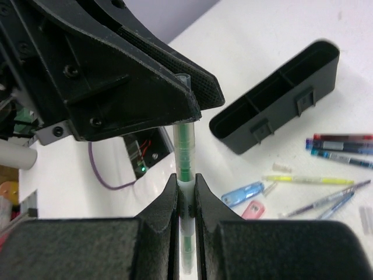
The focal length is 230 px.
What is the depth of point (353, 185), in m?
0.365
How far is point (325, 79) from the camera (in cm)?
38.2
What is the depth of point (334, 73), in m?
0.380
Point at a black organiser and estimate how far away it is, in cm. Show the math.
Pixel: (280, 99)
Opposite edges: (222, 142), (339, 54)
Span in pixels = sqrt((339 - 222)^2 + (142 - 54)^2) = 146 px
Real span ≈ 22.7 cm
Distance = focal length * real span / span in pixels = 230 * 22.7 / 146 = 35.8 cm
